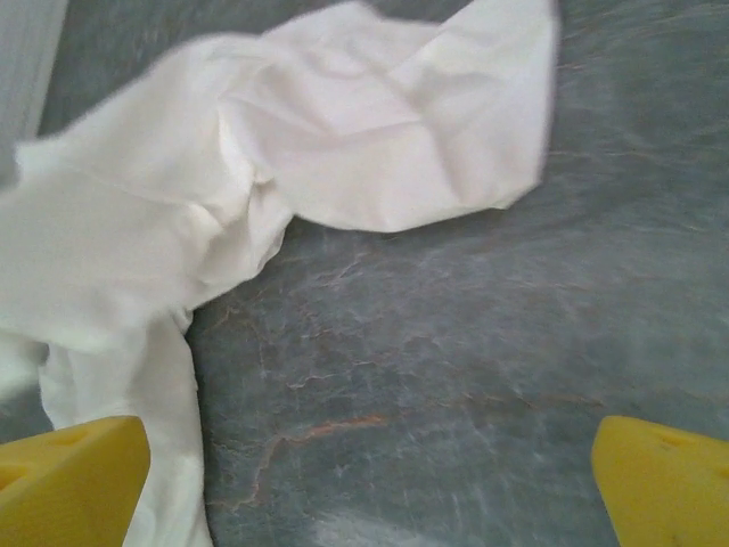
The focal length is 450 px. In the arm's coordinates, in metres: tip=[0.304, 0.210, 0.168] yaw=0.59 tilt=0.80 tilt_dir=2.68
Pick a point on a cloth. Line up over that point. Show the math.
Cloth: pixel (347, 119)
Spot straight below the gripper: (507, 397)
Error right in the image ≈ -0.071 m
Error up in the image ≈ 0.152 m
Image right, in the arm's axes = (cos(yaw), sin(yaw)) = (cos(0.59), sin(0.59)) = (0.831, 0.556)
Image up, in the arm's axes = (-sin(yaw), cos(yaw)) = (-0.556, 0.831)
Move = error right * image right + error up * image up = -0.071 * (0.831, 0.556) + 0.152 * (-0.556, 0.831) = (-0.144, 0.087) m
Goal = tip + move = (0.304, 0.210) + (-0.144, 0.087) = (0.160, 0.297) m
Distance to move = sqrt((-0.144)^2 + 0.087^2) = 0.168 m
Already lined up (within 0.02 m)? 0.168 >= 0.02, so no
